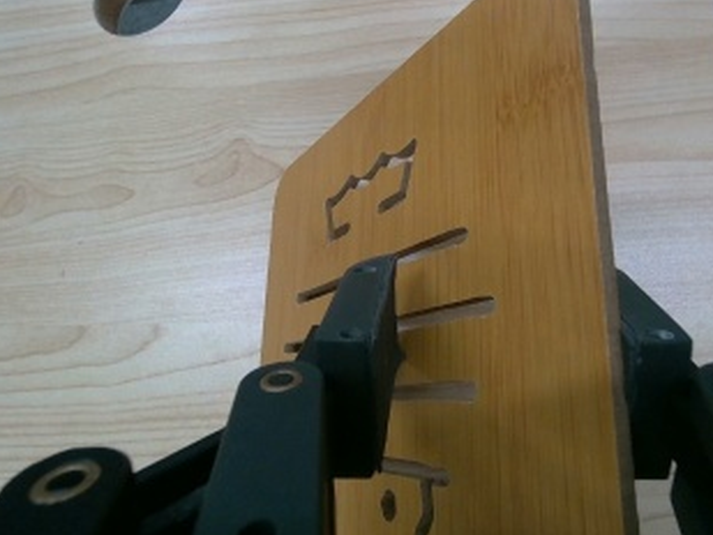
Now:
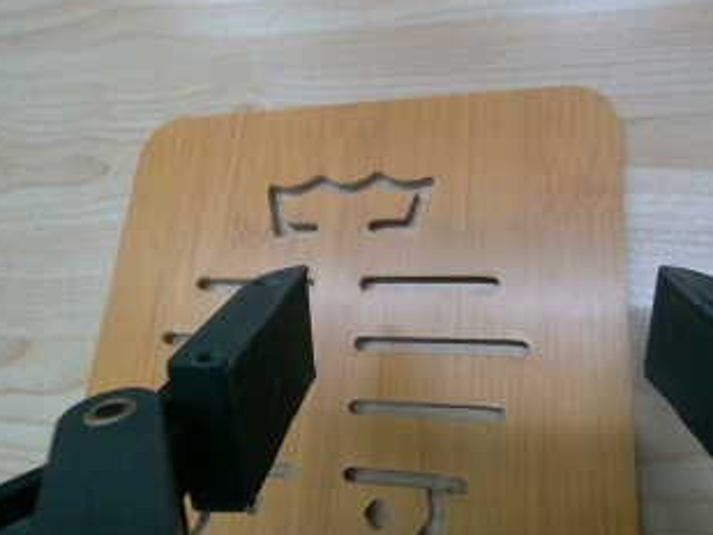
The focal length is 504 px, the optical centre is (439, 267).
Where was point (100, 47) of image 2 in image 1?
[112, 98]
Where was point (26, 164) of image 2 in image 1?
[63, 194]
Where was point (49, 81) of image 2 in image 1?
[73, 128]
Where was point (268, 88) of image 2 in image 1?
[254, 125]
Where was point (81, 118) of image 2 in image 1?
[105, 155]
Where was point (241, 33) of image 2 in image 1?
[228, 83]
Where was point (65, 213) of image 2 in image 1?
[102, 229]
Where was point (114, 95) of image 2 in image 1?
[130, 136]
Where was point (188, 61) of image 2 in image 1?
[187, 106]
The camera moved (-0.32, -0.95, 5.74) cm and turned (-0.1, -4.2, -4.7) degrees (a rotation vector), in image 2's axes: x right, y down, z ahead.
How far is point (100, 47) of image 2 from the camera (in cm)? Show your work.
In image 1: (112, 98)
Lens distortion: small
Corrected for the turn = (112, 98) rotated by (0.1, 4.2, 4.7) degrees = (176, 80)
Disparity in x = 176 − 100 = 76 px
Pixels from centre = 176 − 439 = -263 px
Depth = (focal length × move right − pixels from centre × move ahead) / disparity = (504 × (-0.32) − (-263) × 5.74) / 76 = (-161.28 − (-1509.62)) / 76 = 1348.34 / 76 = 17.7 cm
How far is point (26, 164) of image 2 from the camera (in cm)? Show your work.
In image 1: (63, 194)
Lens distortion: small
Corrected for the turn = (63, 194) rotated by (0.1, 4.2, 4.7) degrees = (124, 169)
Disparity in x = 124 − 26 = 98 px
Pixels from centre = 124 − 439 = -315 px
Depth = (focal length × move right − pixels from centre × move ahead) / disparity = (504 × (-0.32) − (-315) × 5.74) / 98 = (-161.28 − (-1808.1)) / 98 = 1646.82 / 98 = 16.8 cm
